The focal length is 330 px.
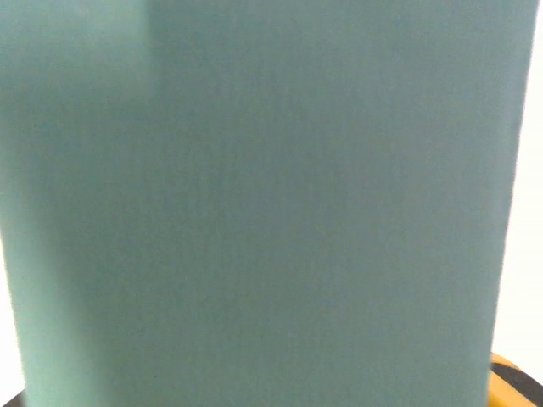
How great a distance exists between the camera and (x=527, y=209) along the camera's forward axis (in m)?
0.21

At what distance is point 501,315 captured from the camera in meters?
0.23

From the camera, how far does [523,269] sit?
0.23 metres

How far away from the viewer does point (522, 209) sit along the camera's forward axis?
0.695 feet

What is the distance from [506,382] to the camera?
2.25 inches

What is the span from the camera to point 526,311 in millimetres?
242

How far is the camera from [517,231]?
0.22 m

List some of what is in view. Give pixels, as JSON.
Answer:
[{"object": "paper box", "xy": [255, 204]}]
